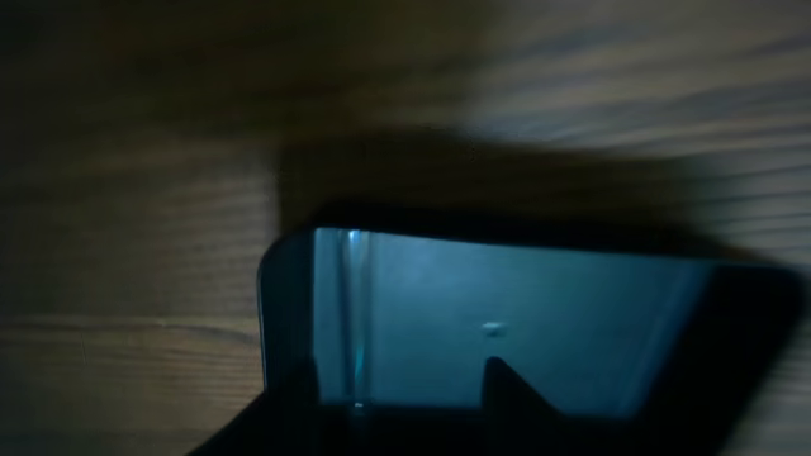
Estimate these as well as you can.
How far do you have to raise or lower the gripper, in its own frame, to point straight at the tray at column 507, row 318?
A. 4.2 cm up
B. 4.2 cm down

B

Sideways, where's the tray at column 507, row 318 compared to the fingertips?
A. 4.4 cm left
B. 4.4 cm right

B

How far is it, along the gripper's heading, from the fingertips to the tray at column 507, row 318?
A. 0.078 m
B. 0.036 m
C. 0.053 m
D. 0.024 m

A

